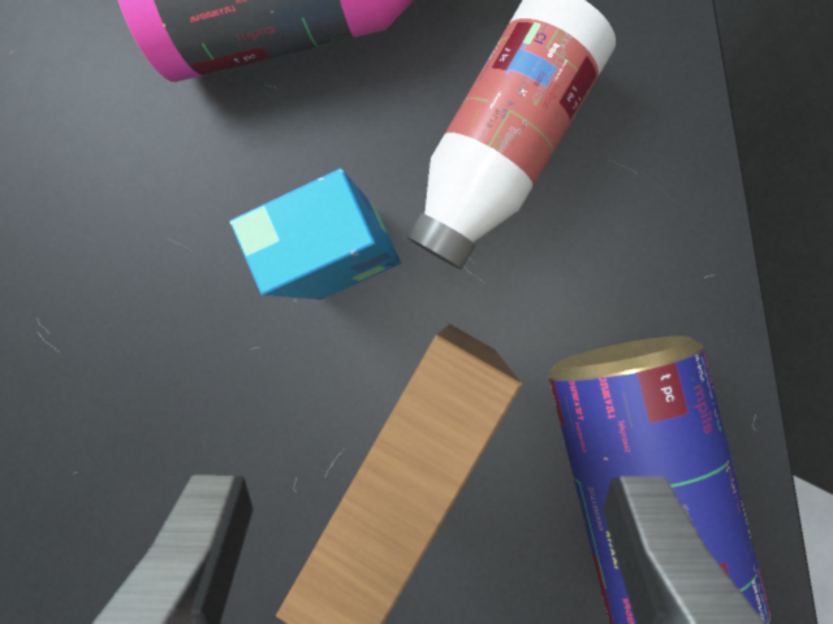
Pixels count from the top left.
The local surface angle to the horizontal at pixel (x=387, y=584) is 0°.
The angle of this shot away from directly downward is 5°.
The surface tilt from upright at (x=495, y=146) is 86°.
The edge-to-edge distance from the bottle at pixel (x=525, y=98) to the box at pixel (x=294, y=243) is 0.4 inches.
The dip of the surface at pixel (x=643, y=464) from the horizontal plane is 17°.
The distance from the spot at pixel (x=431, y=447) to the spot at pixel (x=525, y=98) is 6.3 inches.
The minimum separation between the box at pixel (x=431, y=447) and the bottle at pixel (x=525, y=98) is 1.1 inches.
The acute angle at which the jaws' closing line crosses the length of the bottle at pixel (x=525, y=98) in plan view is 59°.
